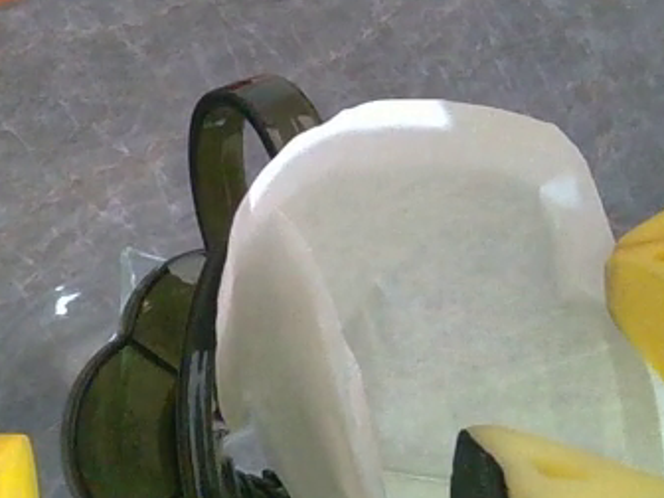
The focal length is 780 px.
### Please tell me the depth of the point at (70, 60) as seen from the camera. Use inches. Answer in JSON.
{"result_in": 12.1}

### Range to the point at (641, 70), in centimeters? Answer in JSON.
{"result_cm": 54.6}

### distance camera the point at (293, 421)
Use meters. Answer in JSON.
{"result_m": 0.108}

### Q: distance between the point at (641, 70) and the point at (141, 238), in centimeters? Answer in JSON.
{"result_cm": 39.0}

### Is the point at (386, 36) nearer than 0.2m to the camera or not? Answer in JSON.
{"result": false}

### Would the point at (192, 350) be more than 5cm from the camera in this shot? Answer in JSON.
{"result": true}

